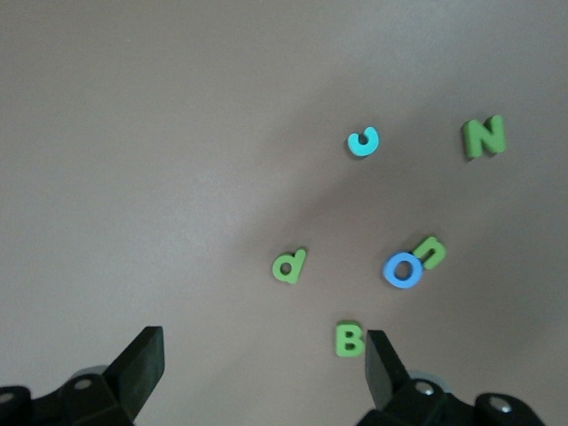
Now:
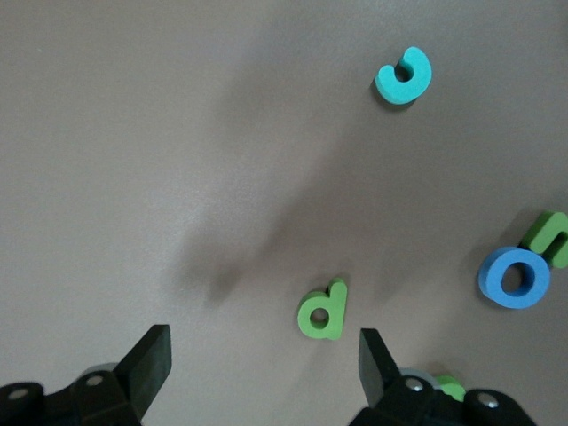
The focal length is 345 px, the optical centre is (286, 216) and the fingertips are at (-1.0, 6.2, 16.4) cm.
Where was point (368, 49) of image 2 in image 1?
[348, 121]
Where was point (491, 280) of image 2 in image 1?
[388, 268]
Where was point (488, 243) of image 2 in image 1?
[393, 247]
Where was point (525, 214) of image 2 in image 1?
[416, 234]
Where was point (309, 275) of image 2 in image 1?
[285, 243]
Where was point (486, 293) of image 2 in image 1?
[384, 274]
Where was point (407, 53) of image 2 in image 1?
[367, 129]
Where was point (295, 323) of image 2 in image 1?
[270, 269]
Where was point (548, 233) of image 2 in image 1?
[424, 247]
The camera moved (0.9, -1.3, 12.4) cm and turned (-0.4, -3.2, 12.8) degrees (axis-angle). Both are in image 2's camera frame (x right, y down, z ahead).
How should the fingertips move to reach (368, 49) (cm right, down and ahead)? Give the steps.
In image 1: (348, 121)
Lens distortion: small
Without the rotation = (348, 121) rotated by (0.4, 3.2, -12.8) degrees = (345, 104)
Shift in y = 104 - 49 = 55 px
Pixels from centre = 104 - 216 = -112 px
Depth = (focal length * move down - pixels from centre * move ahead) / shift = (345 * (-1.3) - (-112) * 12.4) / 55 = (-448.5 - (-1388.8)) / 55 = 940.3 / 55 = 17.1 cm
Right of the camera = (x - centre x) * depth / focal length = (368 - 286) * 17.1 / 345 = 4.1 cm
Down from the camera = (y - centre y) * depth / focal length = (49 - 216) * 17.1 / 345 = -8.3 cm
From the fingertips = (right, down, depth) - fingertips = (4.1, -8.3, 17.1) - (-1.0, 6.2, 16.4) = (5.1, -14.5, 0.7) cm
Would closing now pinch that exact spot? no
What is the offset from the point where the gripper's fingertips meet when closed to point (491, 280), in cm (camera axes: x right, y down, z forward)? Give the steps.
In image 1: (388, 268)
Lens distortion: small
Without the rotation = (388, 268) rotated by (0.4, 3.2, -12.8) degrees = (418, 240)
Shift in x = 418 - 491 = -73 px
Pixels from centre = 418 - 286 = 132 px
Depth = (focal length * move right - pixels from centre * move ahead) / shift = (345 * 0.9 - 132 * 12.4) / (-73) = (310.5 - 1636.8) / (-73) = -1326.3 / (-73) = 18.2 cm
Right of the camera = (x - centre x) * depth / focal length = (491 - 286) * 18.2 / 345 = 10.8 cm
Down from the camera = (y - centre y) * depth / focal length = (280 - 216) * 18.2 / 345 = 3.4 cm
From the fingertips = (right, down, depth) - fingertips = (10.8, 3.4, 18.2) - (-1.0, 6.2, 16.4) = (11.8, -2.8, 1.8) cm
Would closing now pinch that exact spot? no
